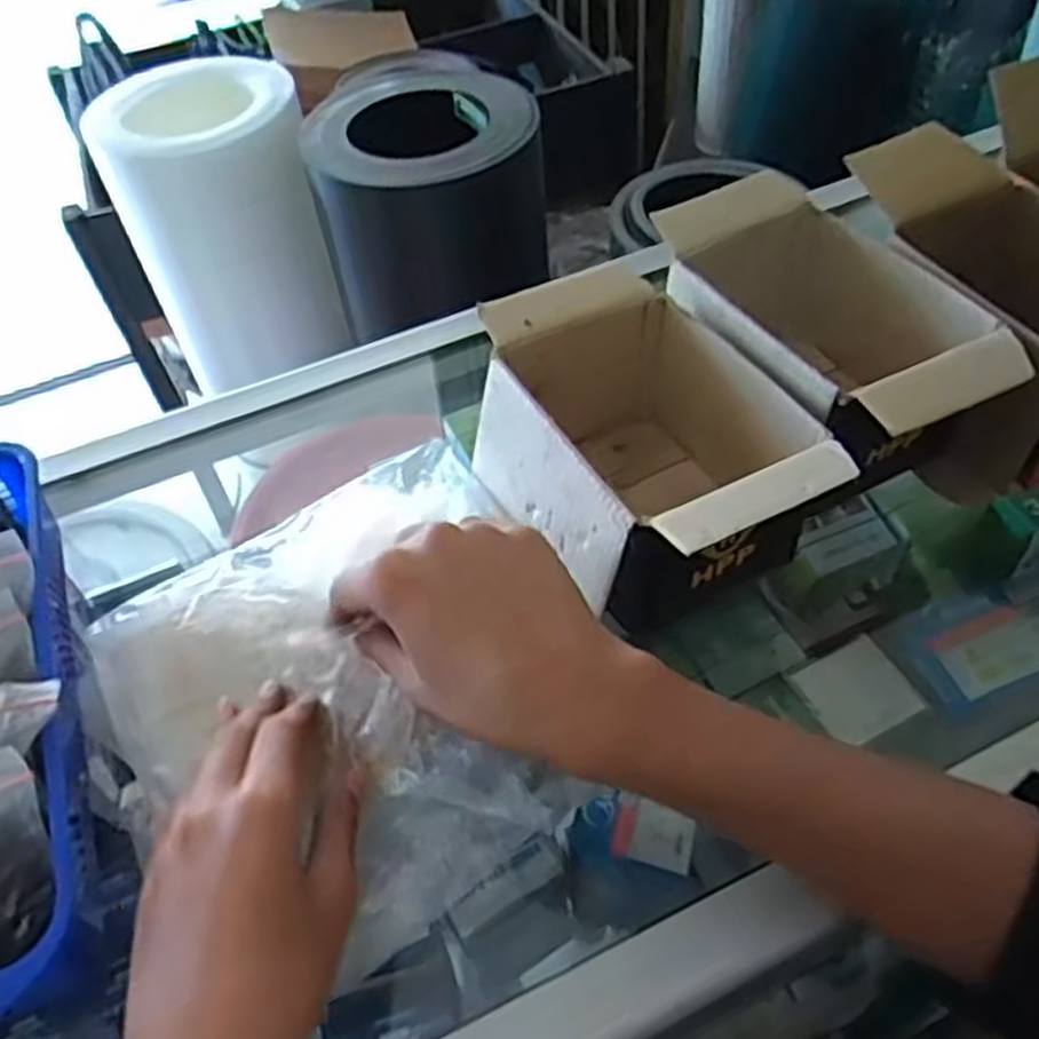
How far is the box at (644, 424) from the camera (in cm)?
40.1
